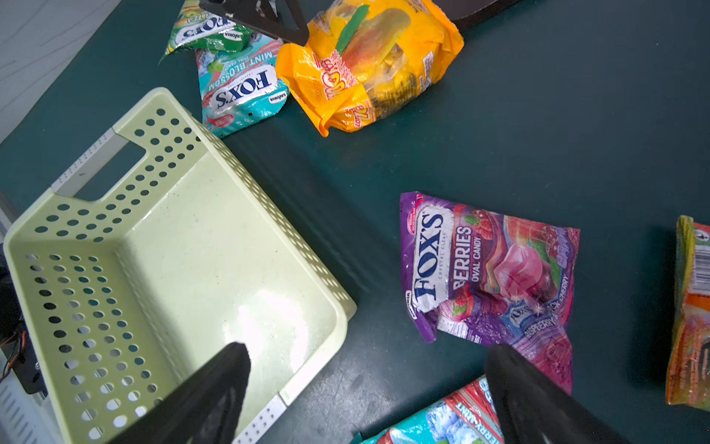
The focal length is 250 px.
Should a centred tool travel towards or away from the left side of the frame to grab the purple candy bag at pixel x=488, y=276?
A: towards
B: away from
B: away from
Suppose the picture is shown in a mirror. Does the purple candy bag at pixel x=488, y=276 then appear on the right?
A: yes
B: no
B: no
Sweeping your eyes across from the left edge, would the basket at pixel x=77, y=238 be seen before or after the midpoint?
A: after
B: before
B: before
